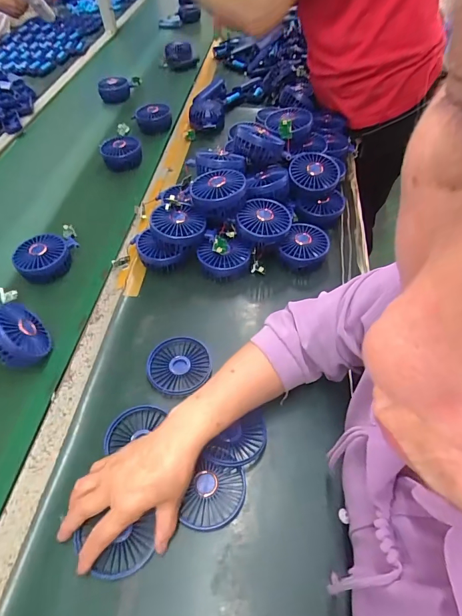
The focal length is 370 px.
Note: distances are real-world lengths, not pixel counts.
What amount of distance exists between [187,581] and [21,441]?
13.82 inches

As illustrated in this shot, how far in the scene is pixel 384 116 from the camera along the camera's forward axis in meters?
0.823

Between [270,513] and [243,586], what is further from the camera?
[270,513]

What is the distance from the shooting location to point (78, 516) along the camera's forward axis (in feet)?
1.241

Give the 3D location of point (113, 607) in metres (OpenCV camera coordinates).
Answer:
(-0.113, 0.287, 0.358)

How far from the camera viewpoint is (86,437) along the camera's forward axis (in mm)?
455

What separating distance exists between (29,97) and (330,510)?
117.3cm

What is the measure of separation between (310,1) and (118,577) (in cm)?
94.4

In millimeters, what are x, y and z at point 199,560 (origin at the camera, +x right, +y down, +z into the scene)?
(-32, 259, 383)

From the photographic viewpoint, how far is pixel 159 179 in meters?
0.792

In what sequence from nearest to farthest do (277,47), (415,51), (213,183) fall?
(213,183)
(415,51)
(277,47)

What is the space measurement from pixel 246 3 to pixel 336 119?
29.6 centimetres

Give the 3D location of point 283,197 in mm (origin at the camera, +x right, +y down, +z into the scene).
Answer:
(94, -199, 673)

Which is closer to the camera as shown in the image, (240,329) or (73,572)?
(73,572)

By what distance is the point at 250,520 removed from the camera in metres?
0.407

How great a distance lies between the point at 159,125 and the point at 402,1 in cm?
57.0

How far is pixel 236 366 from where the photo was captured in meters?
0.432

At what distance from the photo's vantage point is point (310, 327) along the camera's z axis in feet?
1.402

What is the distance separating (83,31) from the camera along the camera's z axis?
132.1cm

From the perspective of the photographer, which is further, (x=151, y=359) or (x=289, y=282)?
(x=289, y=282)

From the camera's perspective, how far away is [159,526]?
385mm

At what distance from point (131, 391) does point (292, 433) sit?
216mm

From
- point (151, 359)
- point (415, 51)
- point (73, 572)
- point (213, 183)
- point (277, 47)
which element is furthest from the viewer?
point (277, 47)
